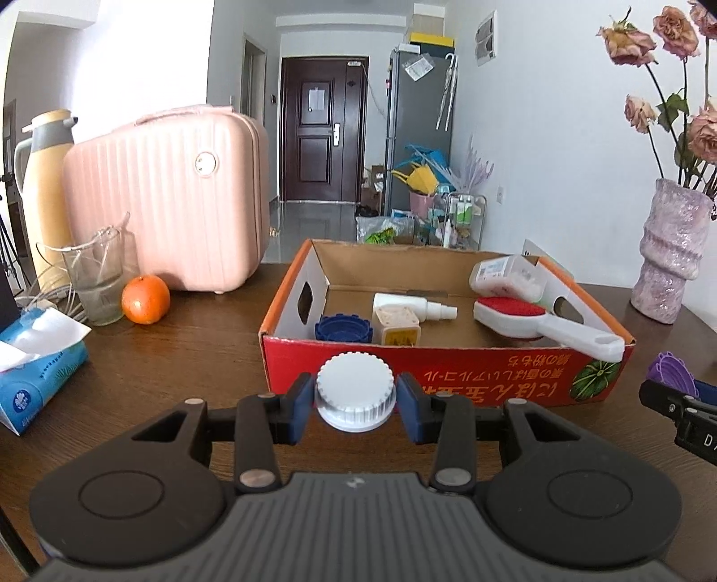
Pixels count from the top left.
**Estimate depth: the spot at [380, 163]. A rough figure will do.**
428 cm

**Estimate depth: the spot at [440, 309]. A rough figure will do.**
37 cm

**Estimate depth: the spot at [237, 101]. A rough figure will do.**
269 cm

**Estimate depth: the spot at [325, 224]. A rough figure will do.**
359 cm

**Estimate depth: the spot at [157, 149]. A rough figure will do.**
32 cm

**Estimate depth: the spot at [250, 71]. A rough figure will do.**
303 cm

